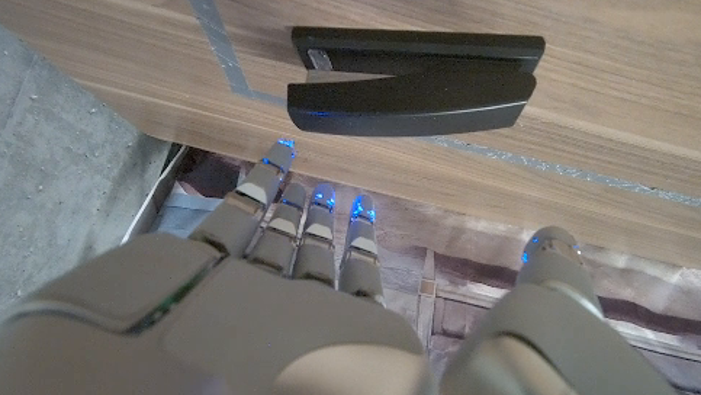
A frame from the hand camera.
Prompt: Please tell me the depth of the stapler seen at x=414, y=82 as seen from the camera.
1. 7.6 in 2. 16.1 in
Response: 1. 7.6 in

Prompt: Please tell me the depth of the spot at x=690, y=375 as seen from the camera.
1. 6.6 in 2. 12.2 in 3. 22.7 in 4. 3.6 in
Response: 3. 22.7 in

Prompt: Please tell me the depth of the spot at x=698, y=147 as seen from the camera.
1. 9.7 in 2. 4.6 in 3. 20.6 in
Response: 1. 9.7 in

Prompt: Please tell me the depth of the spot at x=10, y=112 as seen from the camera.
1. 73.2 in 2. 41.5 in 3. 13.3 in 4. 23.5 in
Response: 3. 13.3 in

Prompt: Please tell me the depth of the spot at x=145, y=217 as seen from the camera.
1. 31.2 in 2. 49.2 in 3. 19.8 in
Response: 3. 19.8 in

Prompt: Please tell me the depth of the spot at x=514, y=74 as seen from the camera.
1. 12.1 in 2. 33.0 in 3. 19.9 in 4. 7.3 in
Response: 4. 7.3 in

